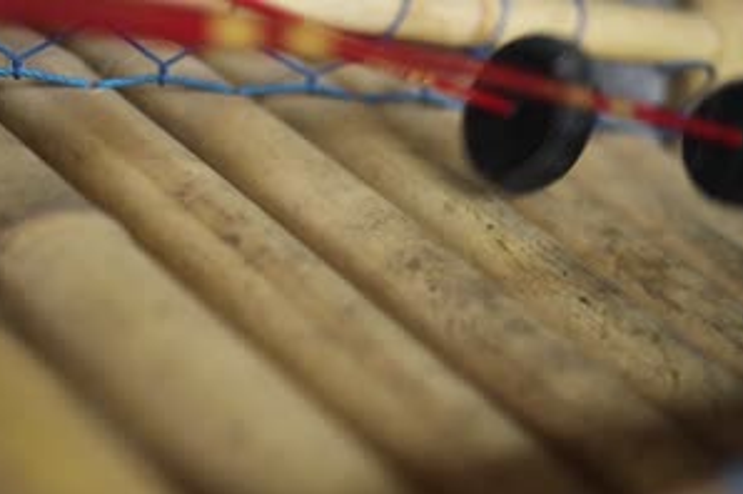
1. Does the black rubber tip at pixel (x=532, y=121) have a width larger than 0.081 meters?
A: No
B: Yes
A
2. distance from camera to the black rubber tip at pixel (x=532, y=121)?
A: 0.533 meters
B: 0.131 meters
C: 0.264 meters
A
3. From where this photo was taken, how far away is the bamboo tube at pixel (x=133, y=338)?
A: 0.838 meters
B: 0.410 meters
B
